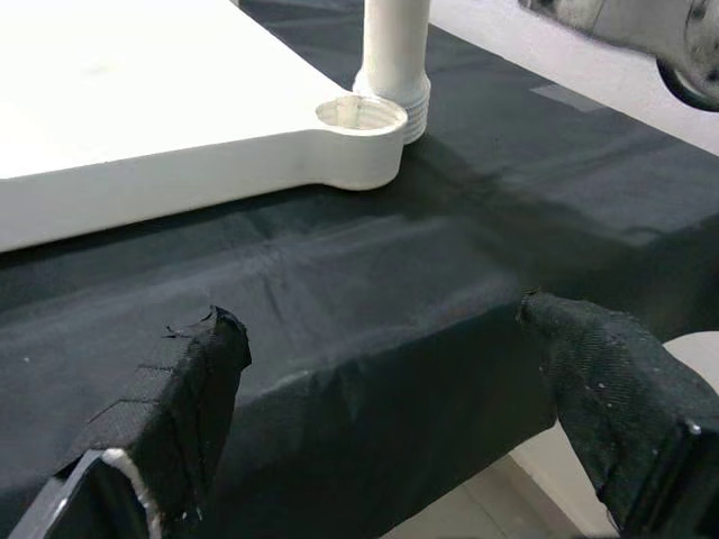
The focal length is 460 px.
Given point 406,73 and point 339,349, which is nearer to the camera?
point 339,349

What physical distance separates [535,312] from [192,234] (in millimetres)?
199

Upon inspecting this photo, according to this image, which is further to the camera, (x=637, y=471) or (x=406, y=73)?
(x=406, y=73)

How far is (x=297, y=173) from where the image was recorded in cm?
28.5

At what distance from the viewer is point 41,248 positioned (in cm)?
23.0

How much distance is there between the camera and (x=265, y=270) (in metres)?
0.234

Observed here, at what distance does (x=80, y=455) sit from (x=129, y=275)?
0.593ft

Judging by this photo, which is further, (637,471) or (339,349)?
(339,349)

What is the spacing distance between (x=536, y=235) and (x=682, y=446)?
0.765 ft

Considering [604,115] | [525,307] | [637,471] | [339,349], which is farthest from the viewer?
[604,115]

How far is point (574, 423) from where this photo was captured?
0.277 ft

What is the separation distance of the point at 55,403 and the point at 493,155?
319mm

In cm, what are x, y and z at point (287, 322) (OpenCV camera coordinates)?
(-3.4, 2.4, 20.8)

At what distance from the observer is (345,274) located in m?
0.237

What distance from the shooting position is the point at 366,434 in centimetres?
21.2

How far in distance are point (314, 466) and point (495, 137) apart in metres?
0.299

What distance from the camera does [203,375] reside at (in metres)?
0.079

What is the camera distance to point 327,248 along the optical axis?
25.1 cm

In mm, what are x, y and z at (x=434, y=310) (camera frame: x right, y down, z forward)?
(35, 20, 223)

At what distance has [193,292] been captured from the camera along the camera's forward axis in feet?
0.715

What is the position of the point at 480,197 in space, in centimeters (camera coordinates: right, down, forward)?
(8.0, -5.0, 30.8)

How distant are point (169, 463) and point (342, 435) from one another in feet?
0.476

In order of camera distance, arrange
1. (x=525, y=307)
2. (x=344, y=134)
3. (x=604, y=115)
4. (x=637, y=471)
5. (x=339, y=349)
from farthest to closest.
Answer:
(x=604, y=115) → (x=344, y=134) → (x=339, y=349) → (x=525, y=307) → (x=637, y=471)
